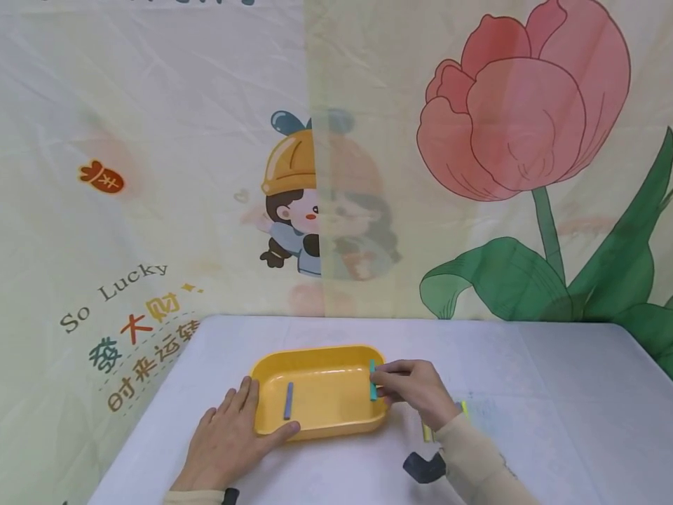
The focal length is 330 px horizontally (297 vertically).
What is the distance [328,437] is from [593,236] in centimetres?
60.9

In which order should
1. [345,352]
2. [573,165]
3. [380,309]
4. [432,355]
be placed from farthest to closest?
[380,309], [432,355], [345,352], [573,165]

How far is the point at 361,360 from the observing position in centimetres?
61.0

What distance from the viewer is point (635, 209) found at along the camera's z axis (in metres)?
0.528

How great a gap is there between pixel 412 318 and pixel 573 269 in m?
0.362

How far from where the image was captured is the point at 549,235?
0.575 m

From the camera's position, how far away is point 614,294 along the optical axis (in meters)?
0.675

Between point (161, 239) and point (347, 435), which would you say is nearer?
point (347, 435)

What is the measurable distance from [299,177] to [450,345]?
504 mm

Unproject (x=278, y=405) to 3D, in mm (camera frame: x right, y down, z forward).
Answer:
(-102, 303, 602)

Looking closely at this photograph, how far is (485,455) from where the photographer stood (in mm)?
370

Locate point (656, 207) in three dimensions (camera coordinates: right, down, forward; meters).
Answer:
(0.572, -0.089, 0.538)

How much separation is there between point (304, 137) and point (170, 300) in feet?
1.653

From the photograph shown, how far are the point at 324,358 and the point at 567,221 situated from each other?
1.697ft

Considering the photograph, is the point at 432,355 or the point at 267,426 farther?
the point at 432,355

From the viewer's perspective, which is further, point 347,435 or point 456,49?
point 347,435

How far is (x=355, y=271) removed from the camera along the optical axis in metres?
0.687

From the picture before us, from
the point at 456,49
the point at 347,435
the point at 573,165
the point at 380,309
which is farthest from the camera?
the point at 380,309

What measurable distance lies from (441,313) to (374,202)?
0.363 metres

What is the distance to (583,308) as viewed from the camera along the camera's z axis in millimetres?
711

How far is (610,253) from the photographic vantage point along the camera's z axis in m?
0.594

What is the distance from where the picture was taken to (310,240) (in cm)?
66.0

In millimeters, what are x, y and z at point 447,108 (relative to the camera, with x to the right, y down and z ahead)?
(155, -223, 446)
